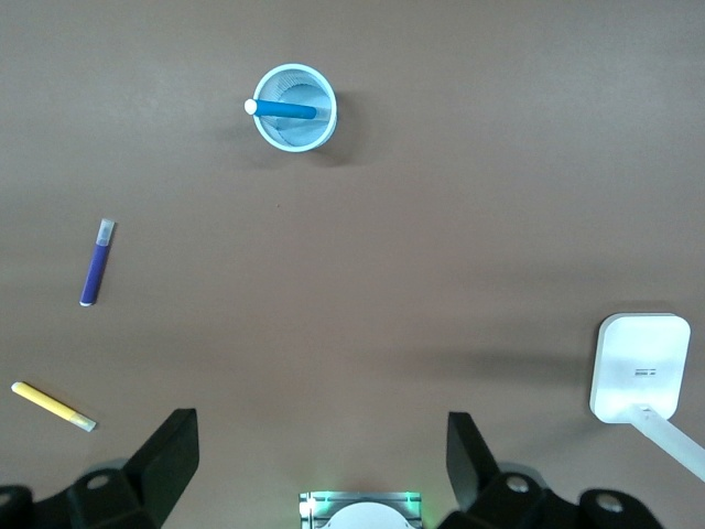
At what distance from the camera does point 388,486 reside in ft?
2.23

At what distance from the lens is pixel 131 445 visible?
0.67 metres

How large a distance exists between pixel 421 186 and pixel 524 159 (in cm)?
13.9

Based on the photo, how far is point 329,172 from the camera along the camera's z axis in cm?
56.7

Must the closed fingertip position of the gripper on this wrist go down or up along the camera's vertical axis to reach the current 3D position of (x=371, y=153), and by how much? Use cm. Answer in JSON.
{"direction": "up", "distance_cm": 20.7}

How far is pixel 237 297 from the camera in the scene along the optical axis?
61.1cm

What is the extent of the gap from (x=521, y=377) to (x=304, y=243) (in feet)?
1.23

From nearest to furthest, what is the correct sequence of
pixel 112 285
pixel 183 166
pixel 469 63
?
pixel 469 63, pixel 183 166, pixel 112 285

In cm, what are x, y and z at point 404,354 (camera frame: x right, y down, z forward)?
(7.2, 12.9, 62.5)

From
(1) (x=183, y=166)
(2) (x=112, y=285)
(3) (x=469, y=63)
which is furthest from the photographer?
(2) (x=112, y=285)

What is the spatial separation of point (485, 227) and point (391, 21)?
0.29 m

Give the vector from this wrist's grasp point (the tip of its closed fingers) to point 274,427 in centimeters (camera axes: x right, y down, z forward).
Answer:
(-11.4, 19.0, 49.6)

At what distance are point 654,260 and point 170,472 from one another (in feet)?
2.16

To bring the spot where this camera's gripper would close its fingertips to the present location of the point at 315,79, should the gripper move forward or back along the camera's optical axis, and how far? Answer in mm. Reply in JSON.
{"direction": "forward", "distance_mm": 308}

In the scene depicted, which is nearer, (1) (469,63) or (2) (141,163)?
(1) (469,63)

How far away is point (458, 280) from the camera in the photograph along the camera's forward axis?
1.959 feet

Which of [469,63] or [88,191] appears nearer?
[469,63]

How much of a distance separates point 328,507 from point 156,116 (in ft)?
2.11

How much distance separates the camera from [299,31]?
527 millimetres

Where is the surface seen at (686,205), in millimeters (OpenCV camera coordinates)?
(444, -81, 565)

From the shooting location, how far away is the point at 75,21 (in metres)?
0.53

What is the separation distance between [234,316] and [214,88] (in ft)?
1.02

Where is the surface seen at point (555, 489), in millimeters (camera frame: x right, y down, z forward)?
(319, 356, 673)

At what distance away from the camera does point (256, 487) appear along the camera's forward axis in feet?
2.25

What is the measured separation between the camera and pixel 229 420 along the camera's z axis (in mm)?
659

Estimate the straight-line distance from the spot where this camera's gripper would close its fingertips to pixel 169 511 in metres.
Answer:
0.06
